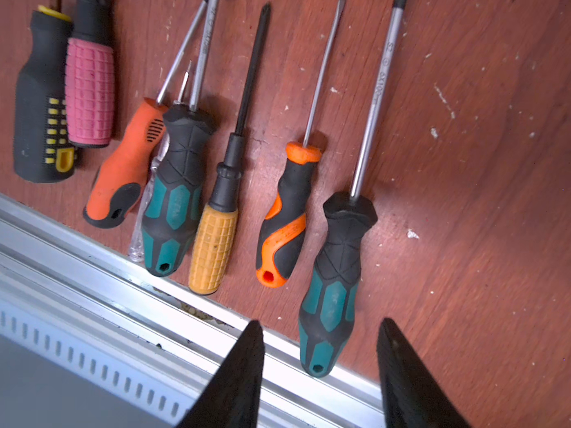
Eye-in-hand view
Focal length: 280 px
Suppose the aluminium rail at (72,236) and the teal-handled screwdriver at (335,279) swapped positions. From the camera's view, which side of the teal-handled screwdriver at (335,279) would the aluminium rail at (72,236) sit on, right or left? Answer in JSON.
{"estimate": "right"}

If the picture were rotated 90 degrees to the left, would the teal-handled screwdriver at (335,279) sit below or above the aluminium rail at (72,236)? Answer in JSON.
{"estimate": "above"}

